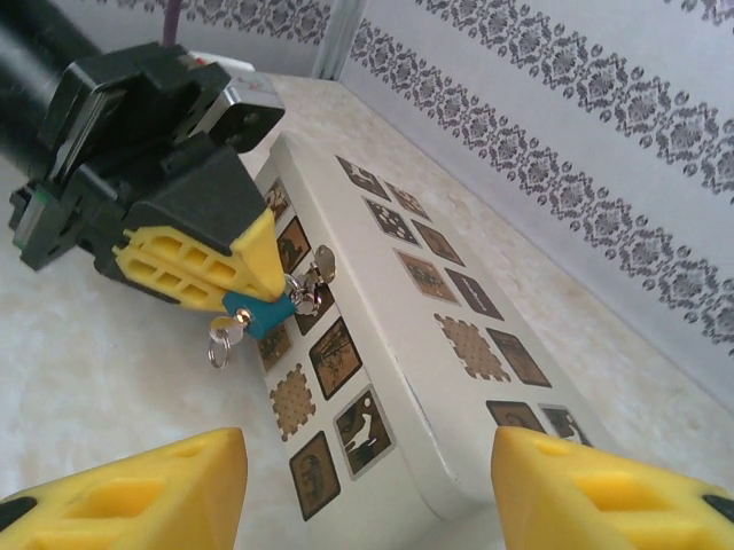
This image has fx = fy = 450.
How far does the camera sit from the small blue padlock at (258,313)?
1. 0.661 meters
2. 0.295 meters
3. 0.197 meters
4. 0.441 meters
3. 0.197 meters
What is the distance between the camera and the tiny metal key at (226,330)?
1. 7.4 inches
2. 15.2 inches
1. 7.4 inches
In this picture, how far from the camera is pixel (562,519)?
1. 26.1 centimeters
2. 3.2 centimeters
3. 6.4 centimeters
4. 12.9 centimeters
3. 6.4 centimeters
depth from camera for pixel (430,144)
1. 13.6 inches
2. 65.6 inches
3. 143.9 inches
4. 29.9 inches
4. 29.9 inches
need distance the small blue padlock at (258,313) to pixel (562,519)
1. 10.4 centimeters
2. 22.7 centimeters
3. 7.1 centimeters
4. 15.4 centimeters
4. 15.4 centimeters
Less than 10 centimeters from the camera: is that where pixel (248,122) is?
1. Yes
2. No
2. No
